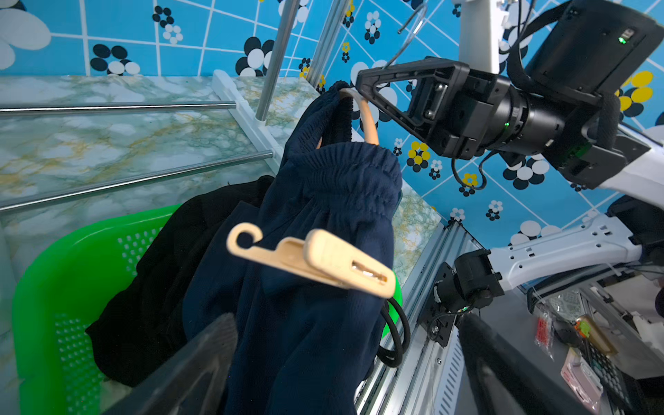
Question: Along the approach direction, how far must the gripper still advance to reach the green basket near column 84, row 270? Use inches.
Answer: Around 4.6 inches forward.

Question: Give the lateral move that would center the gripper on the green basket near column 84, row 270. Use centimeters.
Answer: My estimate is 26.4 centimeters to the left.

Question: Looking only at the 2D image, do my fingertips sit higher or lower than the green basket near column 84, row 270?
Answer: The fingertips are lower in the 2D image.

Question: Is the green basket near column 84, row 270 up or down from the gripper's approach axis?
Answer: It's down in the gripper's frame.

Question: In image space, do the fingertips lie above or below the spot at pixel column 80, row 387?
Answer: The fingertips appear above the spot at pixel column 80, row 387 in the picture.

